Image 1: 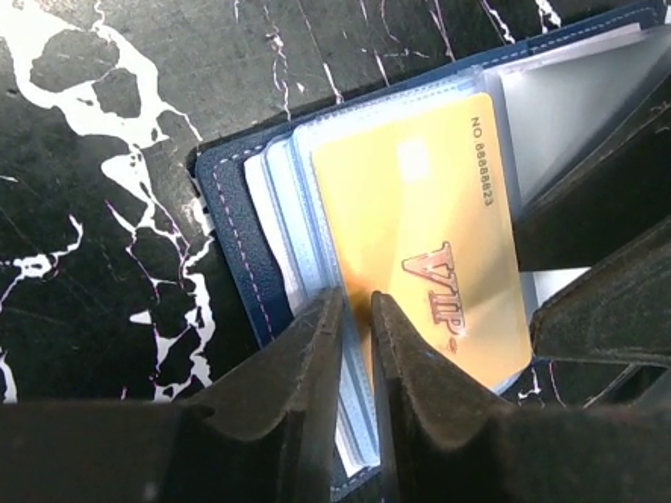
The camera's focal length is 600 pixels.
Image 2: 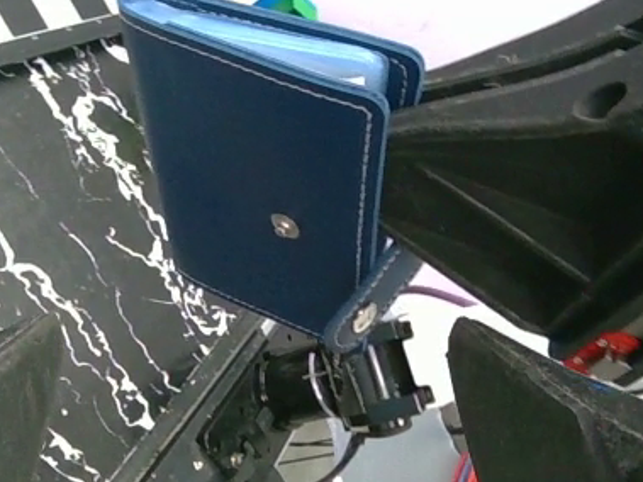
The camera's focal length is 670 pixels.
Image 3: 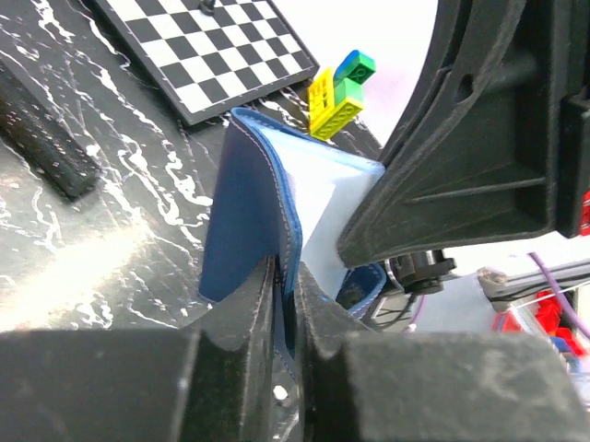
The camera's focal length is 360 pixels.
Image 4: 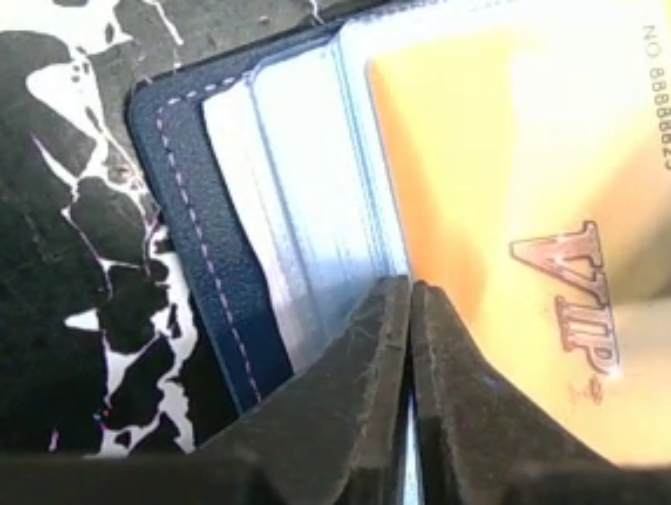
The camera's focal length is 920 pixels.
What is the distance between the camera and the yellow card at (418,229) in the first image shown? ~15.3 cm
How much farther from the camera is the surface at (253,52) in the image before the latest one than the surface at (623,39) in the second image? 42.3 cm
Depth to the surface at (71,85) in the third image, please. ~40.2 cm
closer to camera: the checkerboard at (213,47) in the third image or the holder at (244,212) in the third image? the holder
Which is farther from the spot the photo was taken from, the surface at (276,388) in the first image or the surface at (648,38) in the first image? the surface at (648,38) in the first image
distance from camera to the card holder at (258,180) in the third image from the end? ~16.6 cm
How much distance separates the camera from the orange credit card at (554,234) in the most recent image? ~15.2 cm
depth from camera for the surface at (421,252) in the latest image ~14.9 cm
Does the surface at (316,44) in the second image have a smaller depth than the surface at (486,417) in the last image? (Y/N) N
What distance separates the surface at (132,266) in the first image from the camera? ~13.6 cm
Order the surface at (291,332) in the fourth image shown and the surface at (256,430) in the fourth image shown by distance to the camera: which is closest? the surface at (256,430) in the fourth image shown
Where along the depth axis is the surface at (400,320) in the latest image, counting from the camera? ~12.4 cm
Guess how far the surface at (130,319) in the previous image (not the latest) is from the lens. ~35.1 cm
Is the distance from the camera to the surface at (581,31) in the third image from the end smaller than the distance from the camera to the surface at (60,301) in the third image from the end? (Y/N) Y
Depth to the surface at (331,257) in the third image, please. ~15.7 cm
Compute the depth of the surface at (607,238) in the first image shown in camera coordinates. ~16.8 cm
